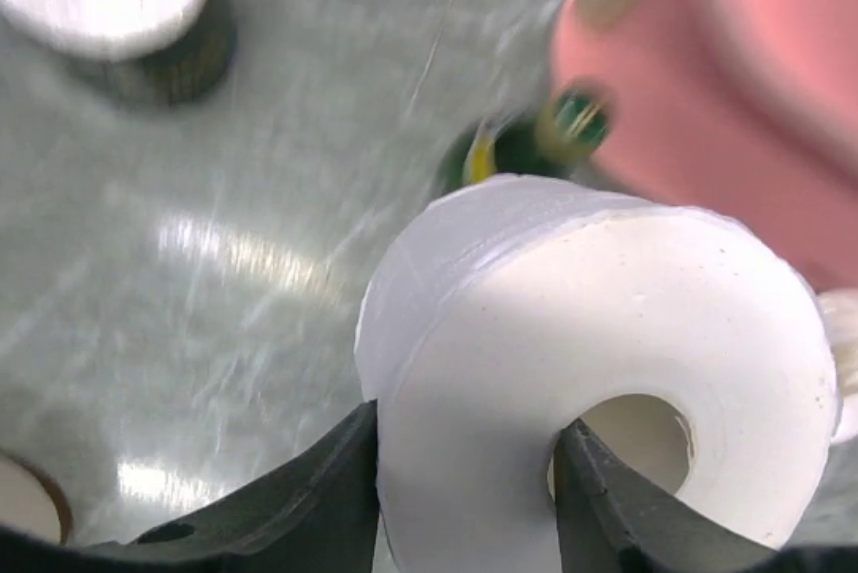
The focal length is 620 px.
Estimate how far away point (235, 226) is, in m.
0.39
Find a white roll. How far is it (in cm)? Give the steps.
Pixel: (530, 302)
Edge pixels: (382, 502), (791, 269)
Size in pixels = sqrt((791 - 382)^2 + (502 - 269)^2) = 471 px
Real size ≈ 9.9 cm
Depth = focal length * real size / size in pixels = 620 * 9.9 / 471 = 13.0 cm
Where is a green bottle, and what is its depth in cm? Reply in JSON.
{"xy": [544, 143], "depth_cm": 26.2}
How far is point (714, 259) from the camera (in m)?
0.13
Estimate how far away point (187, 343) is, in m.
0.38
